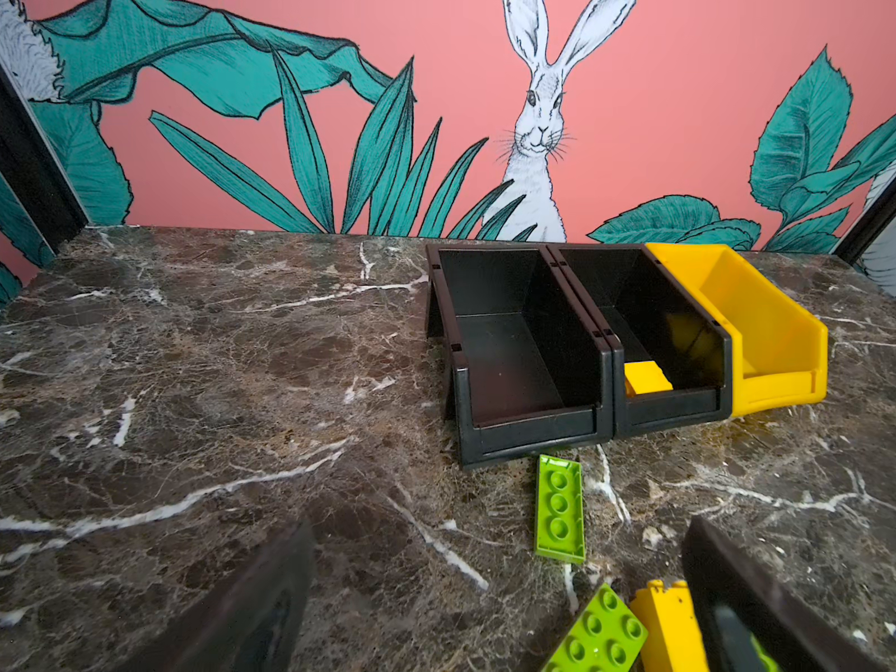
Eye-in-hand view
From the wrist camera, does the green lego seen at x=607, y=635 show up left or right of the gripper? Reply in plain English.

With respect to the fingers, the green lego seen at x=607, y=635 is located on the right.

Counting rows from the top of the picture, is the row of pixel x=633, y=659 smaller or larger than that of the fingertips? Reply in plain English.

The row number is larger for pixel x=633, y=659.

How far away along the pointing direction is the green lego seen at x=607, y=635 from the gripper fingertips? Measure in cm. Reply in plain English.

The green lego seen at x=607, y=635 lies ahead of the gripper tips, along the gripper axis, by 5.2 cm.

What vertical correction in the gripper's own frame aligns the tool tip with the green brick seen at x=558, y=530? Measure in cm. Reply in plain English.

The up/down offset of the green brick seen at x=558, y=530 from the tool axis, in the end effector's frame, is 14.4 cm down.

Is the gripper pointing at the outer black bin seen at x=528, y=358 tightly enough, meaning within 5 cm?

No

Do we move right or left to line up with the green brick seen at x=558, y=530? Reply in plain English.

To line up with the green brick seen at x=558, y=530, the gripper must shift right.

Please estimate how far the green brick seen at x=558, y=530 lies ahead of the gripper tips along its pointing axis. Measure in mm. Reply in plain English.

The green brick seen at x=558, y=530 lies ahead of the gripper tips, along the gripper axis, by 108 mm.

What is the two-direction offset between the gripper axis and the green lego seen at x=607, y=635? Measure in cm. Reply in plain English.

To center the green lego seen at x=607, y=635 on the tool axis, the gripper moves 6.4 cm to the right and 15.0 cm down.

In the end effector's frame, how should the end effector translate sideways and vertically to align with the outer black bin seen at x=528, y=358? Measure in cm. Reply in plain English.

In the gripper's frame, pointing the fingers straight at the outer black bin seen at x=528, y=358 calls for a shift of 3.9 cm to the right and 10.8 cm down.

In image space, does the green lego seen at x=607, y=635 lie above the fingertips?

No.

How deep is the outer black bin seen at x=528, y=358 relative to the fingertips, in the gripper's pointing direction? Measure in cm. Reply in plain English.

Moving straight along its axis, the tool tip reaches the level of the outer black bin seen at x=528, y=358 after 25.9 cm.

